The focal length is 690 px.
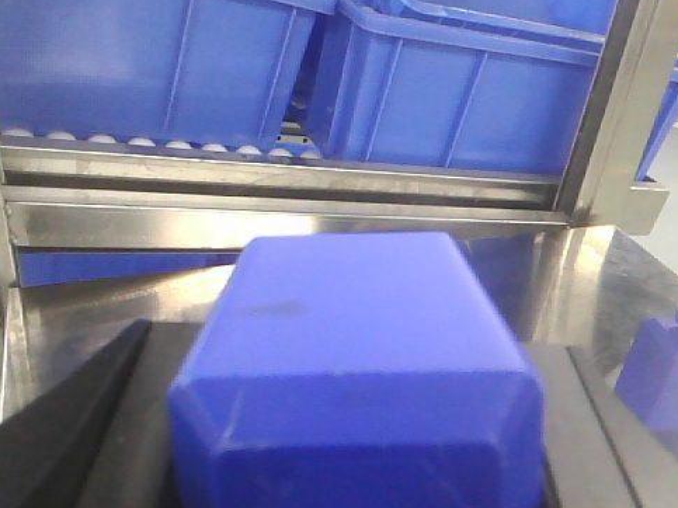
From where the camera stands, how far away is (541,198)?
2.601ft

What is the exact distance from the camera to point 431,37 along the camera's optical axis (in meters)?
0.65

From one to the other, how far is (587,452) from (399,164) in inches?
25.78

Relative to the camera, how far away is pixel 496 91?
2.385ft

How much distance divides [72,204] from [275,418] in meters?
0.52

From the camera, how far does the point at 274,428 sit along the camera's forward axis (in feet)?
0.24

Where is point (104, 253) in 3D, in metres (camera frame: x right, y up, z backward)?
(-0.201, 0.001, -0.598)

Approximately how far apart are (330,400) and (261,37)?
631mm

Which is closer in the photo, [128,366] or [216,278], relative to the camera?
[128,366]

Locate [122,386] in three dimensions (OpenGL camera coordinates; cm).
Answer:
(-3.0, -1.8, -9.7)

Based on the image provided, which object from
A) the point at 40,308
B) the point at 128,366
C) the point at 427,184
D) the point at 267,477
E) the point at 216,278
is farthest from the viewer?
the point at 427,184

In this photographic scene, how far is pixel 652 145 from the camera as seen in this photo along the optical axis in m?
0.85

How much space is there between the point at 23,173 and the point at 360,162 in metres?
0.32

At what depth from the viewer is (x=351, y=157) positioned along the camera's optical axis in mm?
711

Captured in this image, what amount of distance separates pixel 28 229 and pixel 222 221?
0.16m

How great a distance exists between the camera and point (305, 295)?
0.331 ft

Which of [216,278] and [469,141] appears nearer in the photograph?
[216,278]

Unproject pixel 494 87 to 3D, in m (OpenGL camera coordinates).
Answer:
(0.163, 0.175, -0.724)

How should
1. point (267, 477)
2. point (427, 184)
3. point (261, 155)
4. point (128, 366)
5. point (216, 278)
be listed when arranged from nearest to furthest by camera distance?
point (267, 477), point (128, 366), point (216, 278), point (261, 155), point (427, 184)

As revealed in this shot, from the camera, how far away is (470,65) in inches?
27.44

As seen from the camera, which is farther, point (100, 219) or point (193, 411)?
point (100, 219)

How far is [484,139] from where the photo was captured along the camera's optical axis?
2.490ft

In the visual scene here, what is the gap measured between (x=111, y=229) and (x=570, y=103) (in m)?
0.51
